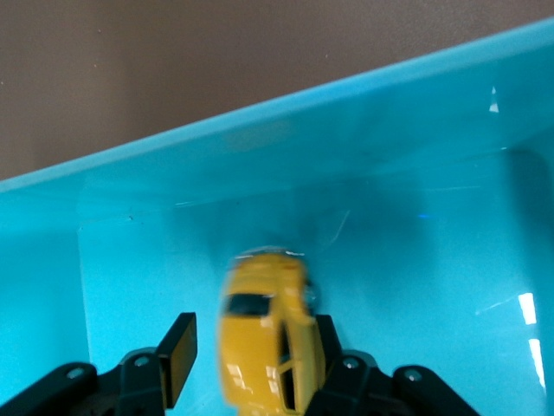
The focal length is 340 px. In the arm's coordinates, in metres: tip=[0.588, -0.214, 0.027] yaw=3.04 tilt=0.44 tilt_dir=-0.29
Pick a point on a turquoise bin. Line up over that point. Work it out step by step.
Turquoise bin: at (404, 173)
Spot straight below the gripper: (257, 331)
Gap right in the image: about 0.066 m
Gap up in the image: about 0.075 m
Image right, in the arm's axes = (cos(yaw), sin(yaw)) = (cos(3.04), sin(3.04)) = (-0.995, 0.101)
Image up, in the arm's axes = (-sin(yaw), cos(yaw)) = (-0.101, -0.995)
Move = gap right * image right + gap up * image up = 0.066 * (-0.995, 0.101) + 0.075 * (-0.101, -0.995) = (-0.073, -0.068) m
Goal = tip + move = (0.588, -0.214) + (-0.073, -0.068) = (0.515, -0.282) m
Length of the move = sqrt((-0.073)^2 + (-0.068)^2) = 0.100 m
Lined up before the move (within 0.02 m)? 0.100 >= 0.02, so no
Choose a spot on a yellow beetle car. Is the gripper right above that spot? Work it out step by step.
Yellow beetle car: at (272, 359)
Spot straight below the gripper: (257, 331)
Gap right in the image: about 0.020 m
Gap up in the image: about 0.001 m
Image right, in the arm's axes = (cos(yaw), sin(yaw)) = (cos(3.04), sin(3.04)) = (-0.995, 0.101)
Image up, in the arm's axes = (-sin(yaw), cos(yaw)) = (-0.101, -0.995)
Move = gap right * image right + gap up * image up = 0.020 * (-0.995, 0.101) + 0.001 * (-0.101, -0.995) = (-0.020, 0.001) m
Goal = tip + move = (0.588, -0.214) + (-0.020, 0.001) = (0.568, -0.213) m
Length of the move = sqrt((-0.020)^2 + 0.001^2) = 0.02002 m
Lined up (within 0.02 m)? 0.02002 >= 0.02, so no
